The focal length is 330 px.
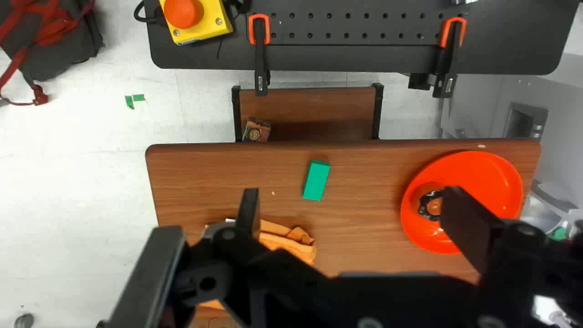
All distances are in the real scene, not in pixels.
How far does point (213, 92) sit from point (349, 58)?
80.5cm

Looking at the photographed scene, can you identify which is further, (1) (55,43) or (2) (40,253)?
(2) (40,253)

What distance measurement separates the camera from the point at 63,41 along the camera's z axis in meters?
0.99

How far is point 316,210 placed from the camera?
21.70 inches

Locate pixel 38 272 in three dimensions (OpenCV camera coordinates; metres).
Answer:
(-1.173, 0.497, 1.548)

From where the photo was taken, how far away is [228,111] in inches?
48.42

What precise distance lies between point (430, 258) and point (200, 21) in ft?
1.73

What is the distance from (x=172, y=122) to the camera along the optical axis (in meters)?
1.25

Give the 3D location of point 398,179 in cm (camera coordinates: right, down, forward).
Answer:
(16.7, 2.2, 52.9)

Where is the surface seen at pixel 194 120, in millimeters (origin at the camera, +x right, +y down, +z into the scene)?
(-366, -167, 1244)

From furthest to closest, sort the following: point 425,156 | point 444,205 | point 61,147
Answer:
1. point 61,147
2. point 425,156
3. point 444,205

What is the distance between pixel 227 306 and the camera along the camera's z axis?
0.369 ft

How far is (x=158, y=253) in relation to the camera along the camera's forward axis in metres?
0.10

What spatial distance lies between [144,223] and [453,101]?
4.263 feet

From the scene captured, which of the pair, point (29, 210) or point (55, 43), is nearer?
point (55, 43)

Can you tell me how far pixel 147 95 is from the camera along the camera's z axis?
1202 mm

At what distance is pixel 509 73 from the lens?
494 mm

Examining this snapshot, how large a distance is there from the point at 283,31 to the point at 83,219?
1370 mm

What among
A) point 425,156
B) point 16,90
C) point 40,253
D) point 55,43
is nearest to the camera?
point 425,156

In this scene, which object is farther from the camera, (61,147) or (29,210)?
(29,210)

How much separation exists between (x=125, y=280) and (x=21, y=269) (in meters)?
0.46

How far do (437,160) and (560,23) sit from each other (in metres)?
0.24

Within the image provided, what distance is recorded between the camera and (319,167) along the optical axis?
0.50 m
